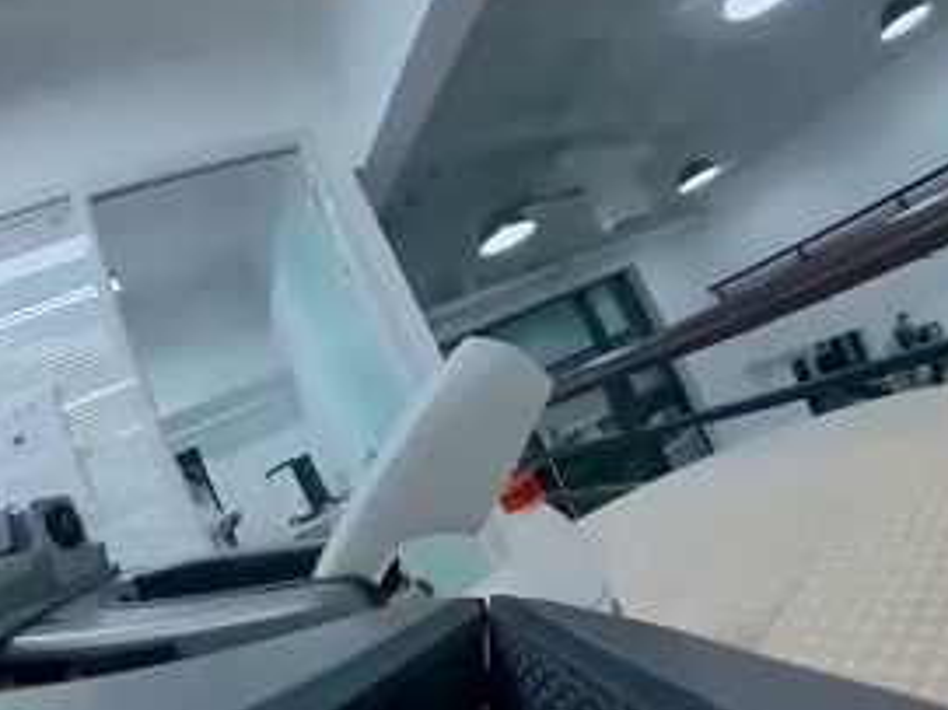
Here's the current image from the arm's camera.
Can you estimate how wide the handset seen at (442, 449) actually is? Tell me briefly. Roughly 3.3 centimeters.
What's the range from the camera to the handset seen at (442, 449)? Tell me briefly. Roughly 13.7 centimeters from the viewpoint.
What's the overall length of the handset seen at (442, 449)? Tell me briefly. I'd guess 7.1 centimeters.
